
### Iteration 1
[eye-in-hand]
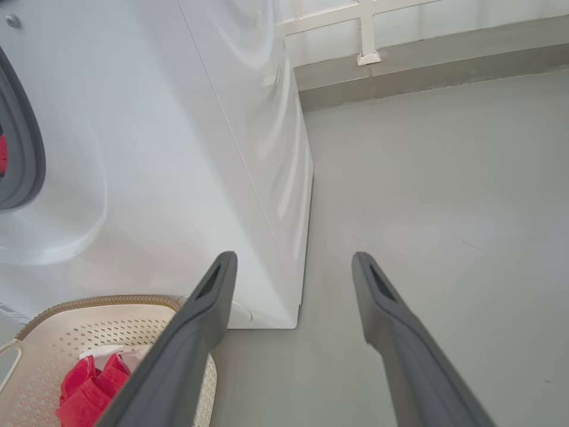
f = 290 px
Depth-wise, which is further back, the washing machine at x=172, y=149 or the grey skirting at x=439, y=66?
The grey skirting.
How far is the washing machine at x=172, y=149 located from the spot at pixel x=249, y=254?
Roughly 126 mm.
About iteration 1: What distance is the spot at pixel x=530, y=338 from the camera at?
Roughly 346 mm.

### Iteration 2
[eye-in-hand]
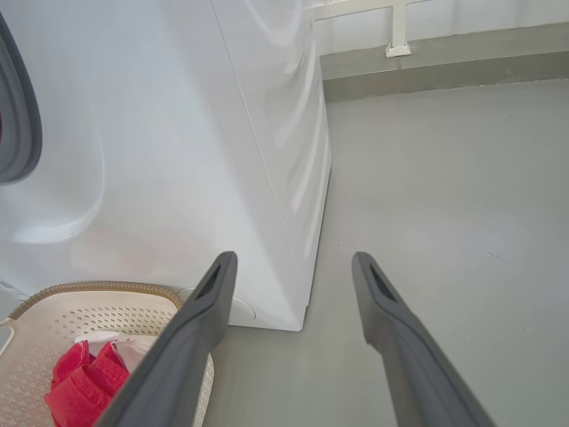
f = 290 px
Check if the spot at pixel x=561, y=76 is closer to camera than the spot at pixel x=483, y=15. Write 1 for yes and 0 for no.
1
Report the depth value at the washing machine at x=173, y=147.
Roughly 193 mm.
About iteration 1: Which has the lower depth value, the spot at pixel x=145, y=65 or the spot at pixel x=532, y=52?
The spot at pixel x=145, y=65.
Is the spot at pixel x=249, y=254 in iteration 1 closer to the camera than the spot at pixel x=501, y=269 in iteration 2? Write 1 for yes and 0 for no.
1
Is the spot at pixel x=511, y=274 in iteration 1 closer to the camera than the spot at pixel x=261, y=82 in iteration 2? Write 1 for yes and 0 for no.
0
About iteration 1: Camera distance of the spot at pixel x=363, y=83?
Roughly 840 mm.
